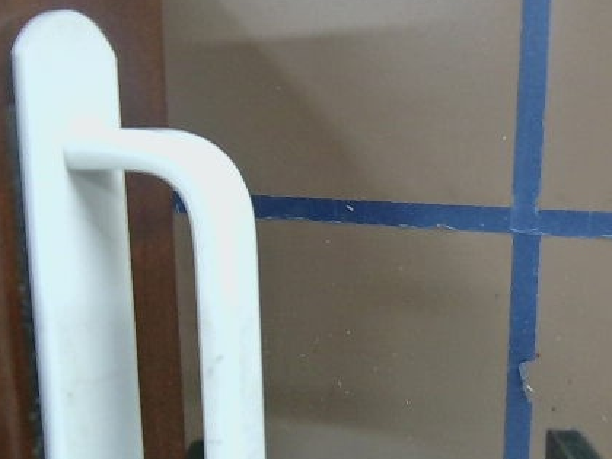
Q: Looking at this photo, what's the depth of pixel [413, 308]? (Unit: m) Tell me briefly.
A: The distance between the lens and pixel [413, 308] is 0.270 m.
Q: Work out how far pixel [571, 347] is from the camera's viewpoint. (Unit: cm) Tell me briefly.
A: The distance from the camera to pixel [571, 347] is 25.0 cm.
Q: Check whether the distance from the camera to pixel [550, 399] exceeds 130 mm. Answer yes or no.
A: Yes
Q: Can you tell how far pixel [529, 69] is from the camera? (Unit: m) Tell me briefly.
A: The estimated depth of pixel [529, 69] from the camera is 0.239 m.
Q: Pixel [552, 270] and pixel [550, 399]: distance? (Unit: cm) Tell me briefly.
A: Between pixel [552, 270] and pixel [550, 399], the distance is 5.1 cm.
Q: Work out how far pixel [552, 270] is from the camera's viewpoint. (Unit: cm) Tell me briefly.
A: The distance from the camera to pixel [552, 270] is 24.8 cm.
